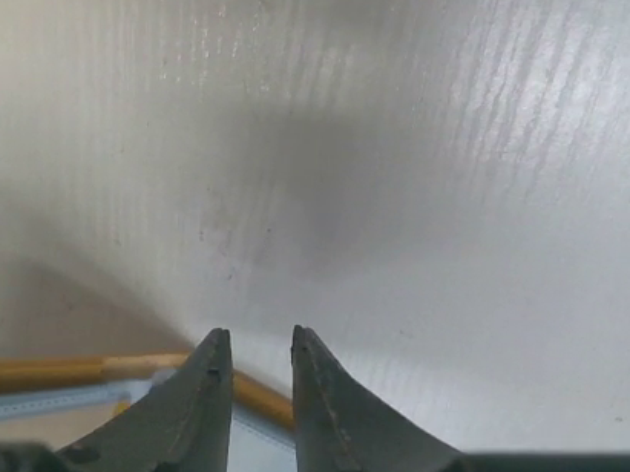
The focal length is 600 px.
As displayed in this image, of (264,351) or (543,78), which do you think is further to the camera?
(264,351)

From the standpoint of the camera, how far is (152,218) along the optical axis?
0.565ft

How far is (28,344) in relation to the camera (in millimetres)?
187

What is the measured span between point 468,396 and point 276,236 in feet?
0.25

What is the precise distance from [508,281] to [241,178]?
0.08 meters

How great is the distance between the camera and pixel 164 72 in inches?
6.35

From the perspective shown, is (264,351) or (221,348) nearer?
(221,348)

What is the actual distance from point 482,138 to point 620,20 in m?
0.04

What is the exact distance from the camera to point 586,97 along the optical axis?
0.509 feet

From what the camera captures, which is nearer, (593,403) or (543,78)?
(543,78)

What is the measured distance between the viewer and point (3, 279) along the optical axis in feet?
0.59

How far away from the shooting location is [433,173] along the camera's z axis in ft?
0.54

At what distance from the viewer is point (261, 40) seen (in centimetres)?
15.7

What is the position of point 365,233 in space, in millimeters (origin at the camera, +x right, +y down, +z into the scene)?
(14, -1, 170)

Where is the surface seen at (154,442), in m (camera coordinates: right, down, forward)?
(-0.021, 0.027, 0.076)

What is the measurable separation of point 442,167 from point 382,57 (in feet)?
0.11

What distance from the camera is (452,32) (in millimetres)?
153
